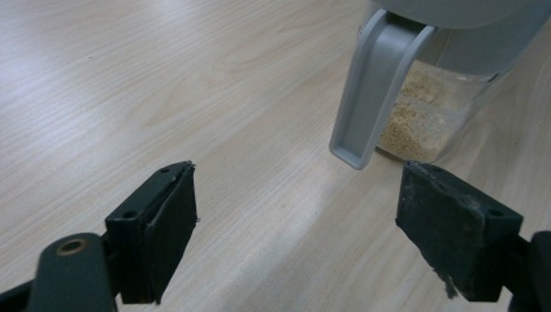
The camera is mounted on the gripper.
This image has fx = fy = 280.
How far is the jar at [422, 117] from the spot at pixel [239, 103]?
Approx. 4.9 inches.
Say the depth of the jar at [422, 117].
Approx. 5.8 inches.
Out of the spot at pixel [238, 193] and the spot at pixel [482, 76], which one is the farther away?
The spot at pixel [238, 193].
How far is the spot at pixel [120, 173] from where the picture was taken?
Approx. 6.8 inches.
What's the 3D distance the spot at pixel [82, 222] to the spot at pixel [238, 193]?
Approx. 3.4 inches.
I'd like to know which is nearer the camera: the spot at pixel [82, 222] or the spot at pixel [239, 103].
The spot at pixel [82, 222].
